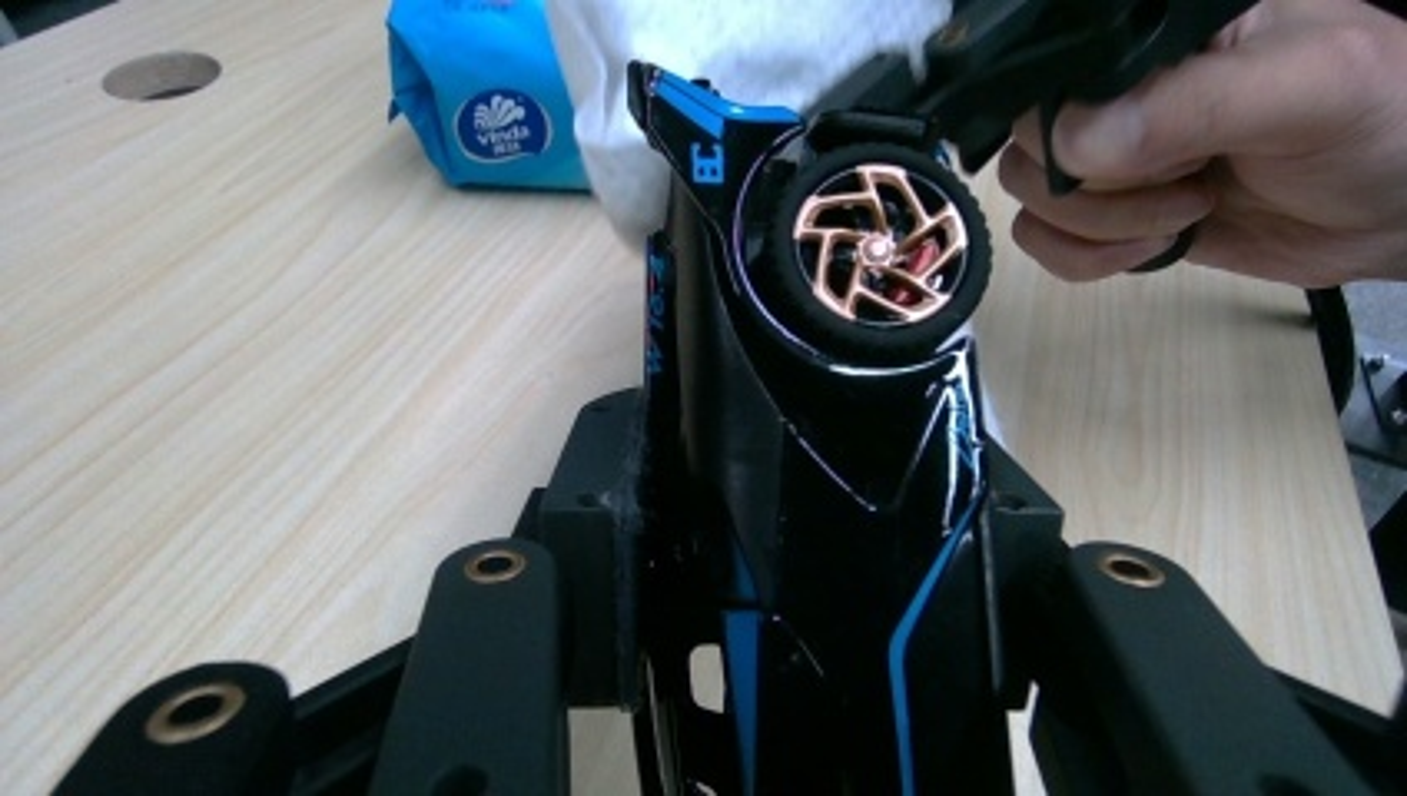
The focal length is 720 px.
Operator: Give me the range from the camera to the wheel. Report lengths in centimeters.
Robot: 7.2 centimeters.
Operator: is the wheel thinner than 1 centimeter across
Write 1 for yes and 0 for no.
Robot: 0
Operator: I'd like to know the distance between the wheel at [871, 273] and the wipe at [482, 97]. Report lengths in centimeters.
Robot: 23.7 centimeters.
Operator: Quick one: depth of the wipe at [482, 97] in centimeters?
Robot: 26.4 centimeters.
